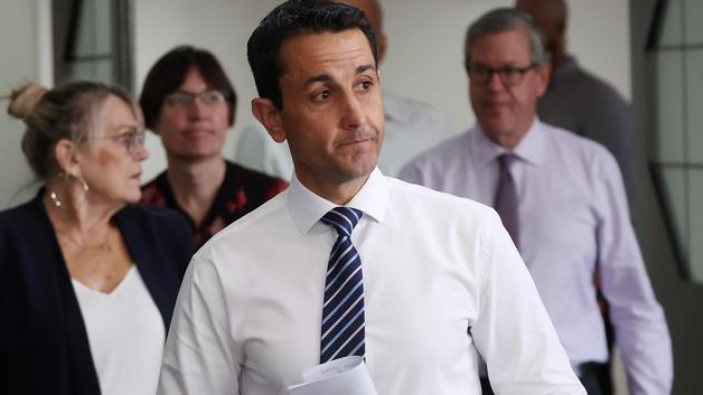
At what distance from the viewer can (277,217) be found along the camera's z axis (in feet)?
12.8

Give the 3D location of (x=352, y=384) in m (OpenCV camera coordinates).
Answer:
(0.00, 0.25, 3.47)

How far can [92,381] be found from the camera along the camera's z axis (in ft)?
19.8

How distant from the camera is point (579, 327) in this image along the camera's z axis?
6.79 metres

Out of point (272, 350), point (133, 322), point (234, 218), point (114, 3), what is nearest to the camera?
point (272, 350)

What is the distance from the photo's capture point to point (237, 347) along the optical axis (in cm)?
373

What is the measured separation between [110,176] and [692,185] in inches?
109

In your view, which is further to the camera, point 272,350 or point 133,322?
point 133,322

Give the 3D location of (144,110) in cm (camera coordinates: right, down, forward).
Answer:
(-61, -26, 787)

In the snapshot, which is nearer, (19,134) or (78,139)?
(78,139)

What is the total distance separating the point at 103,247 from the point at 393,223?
8.98ft

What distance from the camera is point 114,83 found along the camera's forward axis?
9571mm

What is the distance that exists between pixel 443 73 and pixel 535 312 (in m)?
5.54

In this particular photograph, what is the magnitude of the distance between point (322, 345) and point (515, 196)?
137 inches

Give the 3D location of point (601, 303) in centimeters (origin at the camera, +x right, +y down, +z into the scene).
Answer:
(70, 30, 738)

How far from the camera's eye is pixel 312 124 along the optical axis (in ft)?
12.1

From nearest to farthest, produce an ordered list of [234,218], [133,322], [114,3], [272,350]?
1. [272,350]
2. [133,322]
3. [234,218]
4. [114,3]

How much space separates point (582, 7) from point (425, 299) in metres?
5.26

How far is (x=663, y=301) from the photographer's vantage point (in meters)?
8.78

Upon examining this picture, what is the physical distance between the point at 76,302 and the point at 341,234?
244 centimetres

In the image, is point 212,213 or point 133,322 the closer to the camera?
point 133,322

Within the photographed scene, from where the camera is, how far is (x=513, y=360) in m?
3.62

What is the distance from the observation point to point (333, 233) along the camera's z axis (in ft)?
12.6
